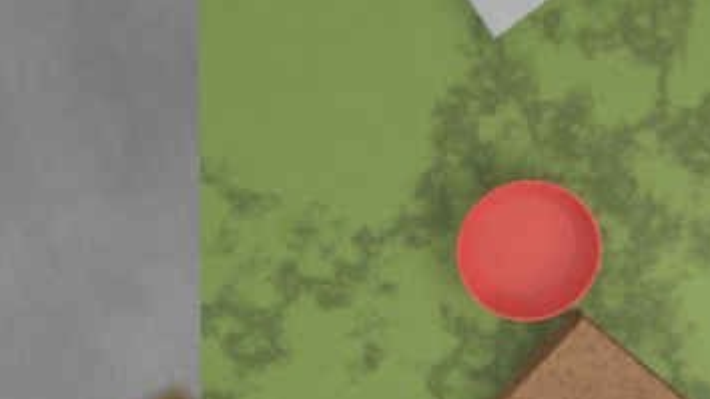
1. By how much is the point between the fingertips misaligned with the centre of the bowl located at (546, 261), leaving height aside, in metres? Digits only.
0.071
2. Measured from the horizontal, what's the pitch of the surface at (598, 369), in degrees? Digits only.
0
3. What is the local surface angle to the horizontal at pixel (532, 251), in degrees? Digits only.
0
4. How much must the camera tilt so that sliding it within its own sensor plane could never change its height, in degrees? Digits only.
11
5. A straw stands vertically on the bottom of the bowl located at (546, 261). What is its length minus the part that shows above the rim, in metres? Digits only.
0.017
